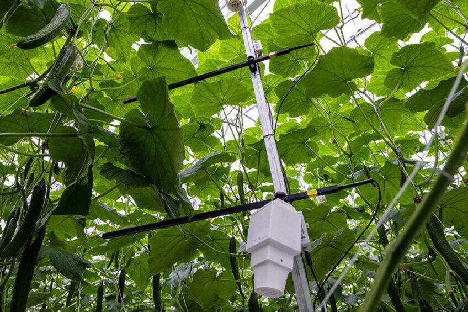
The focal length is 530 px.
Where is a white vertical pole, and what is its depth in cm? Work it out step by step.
Position in the image: (274, 162)
Edge pixels: (243, 8), (307, 310)
Size in the image = sqrt((307 - 243)^2 + (310 - 8)^2) = 309 px
Real size ≈ 81.0 cm
Depth = focal length * real size / size in the image = 530 * 81.0 / 309 = 138.9 cm
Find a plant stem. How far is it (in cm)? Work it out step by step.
Position in the image: (111, 116)
Edge pixels: (80, 104), (145, 128)
Size in the image = sqrt((145 - 80)^2 + (128 - 104)^2) = 69 px
Real size ≈ 17.7 cm
Depth = focal length * real size / size in the image = 530 * 17.7 / 69 = 136.0 cm
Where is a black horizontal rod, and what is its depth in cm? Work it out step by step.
Position in the image: (228, 210)
Edge pixels: (102, 236), (371, 181)
Size in the image = sqrt((371 - 102)^2 + (236 - 181)^2) = 275 px
Real size ≈ 73.3 cm
Depth = focal length * real size / size in the image = 530 * 73.3 / 275 = 141.3 cm
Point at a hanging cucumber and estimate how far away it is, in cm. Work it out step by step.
Position in the image: (26, 273)
Edge pixels: (14, 311), (41, 227)
Size in the image = sqrt((41 - 14)^2 + (311 - 227)^2) = 88 px
Real size ≈ 20.5 cm
Depth = focal length * real size / size in the image = 530 * 20.5 / 88 = 123.5 cm
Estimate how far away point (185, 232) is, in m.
1.89
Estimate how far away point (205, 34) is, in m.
1.70
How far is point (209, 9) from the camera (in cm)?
158.9
